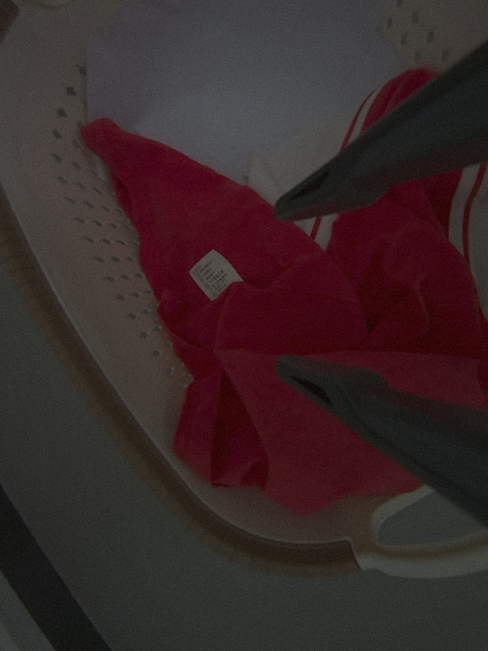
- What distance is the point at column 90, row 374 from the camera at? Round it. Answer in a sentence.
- The point at column 90, row 374 sits 15 centimetres from the camera.
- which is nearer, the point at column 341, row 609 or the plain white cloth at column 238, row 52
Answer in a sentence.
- Between the point at column 341, row 609 and the plain white cloth at column 238, row 52, the one more in the foreground is the plain white cloth at column 238, row 52.
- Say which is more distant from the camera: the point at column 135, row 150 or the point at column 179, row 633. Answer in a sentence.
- From the camera's viewpoint, the farther of the point at column 135, row 150 and the point at column 179, row 633 is the point at column 179, row 633.
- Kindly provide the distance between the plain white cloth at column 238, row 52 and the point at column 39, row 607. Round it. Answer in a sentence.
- From the plain white cloth at column 238, row 52 to the point at column 39, row 607 it is 48 centimetres.
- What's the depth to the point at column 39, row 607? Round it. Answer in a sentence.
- From the lens, the point at column 39, row 607 is about 32 centimetres away.
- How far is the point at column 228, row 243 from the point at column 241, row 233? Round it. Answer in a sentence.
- From the point at column 228, row 243 to the point at column 241, row 233 it is 1 centimetre.
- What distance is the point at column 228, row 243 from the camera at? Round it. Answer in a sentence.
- The photo places the point at column 228, row 243 at a depth of 19 centimetres.
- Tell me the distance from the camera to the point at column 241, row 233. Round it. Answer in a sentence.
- The estimated depth of the point at column 241, row 233 from the camera is 19 centimetres.
